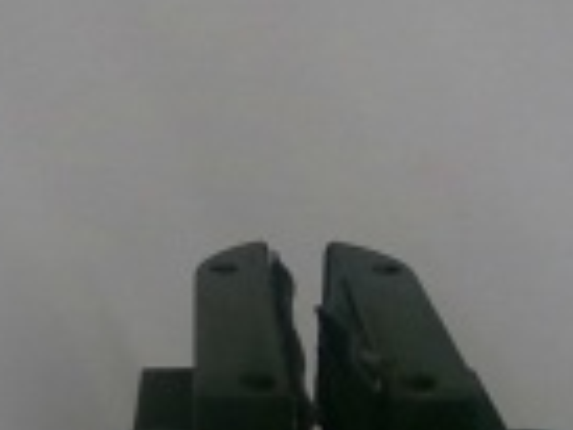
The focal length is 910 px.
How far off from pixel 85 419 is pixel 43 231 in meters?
0.032

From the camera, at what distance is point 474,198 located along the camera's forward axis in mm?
160

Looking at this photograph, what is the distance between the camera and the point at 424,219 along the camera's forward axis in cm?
15.7

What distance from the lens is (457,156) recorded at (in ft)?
0.536

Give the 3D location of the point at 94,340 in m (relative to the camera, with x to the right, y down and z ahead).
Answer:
(-0.030, 0.019, 0.138)

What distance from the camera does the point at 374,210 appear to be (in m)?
0.156

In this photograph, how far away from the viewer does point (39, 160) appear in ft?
0.491

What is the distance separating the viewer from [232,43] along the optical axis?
16.6 centimetres

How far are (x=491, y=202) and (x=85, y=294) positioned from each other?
71 mm

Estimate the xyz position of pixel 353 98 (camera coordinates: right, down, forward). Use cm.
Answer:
(1.2, -2.1, 16.5)

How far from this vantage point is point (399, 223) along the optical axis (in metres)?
0.156

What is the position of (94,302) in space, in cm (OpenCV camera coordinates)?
(-3.0, 1.4, 14.1)

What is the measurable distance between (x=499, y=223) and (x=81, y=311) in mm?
72

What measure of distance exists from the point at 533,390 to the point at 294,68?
0.226ft

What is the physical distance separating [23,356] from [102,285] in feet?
0.055

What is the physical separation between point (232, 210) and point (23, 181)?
0.035 metres

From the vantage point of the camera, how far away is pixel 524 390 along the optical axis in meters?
0.146

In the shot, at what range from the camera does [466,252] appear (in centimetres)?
15.5
